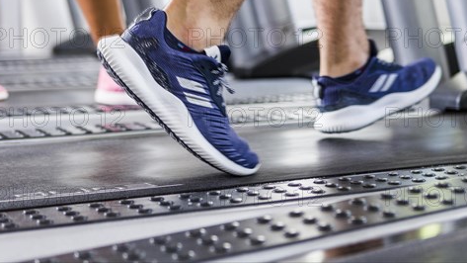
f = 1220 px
| the pink running shoe at [111, 91] distance to camera | 2.81 metres |
| length (the second navy running shoe at [179, 90]) | 0.26 metres |
| the white rubber sole at [162, 103] camera depth | 1.65 metres |
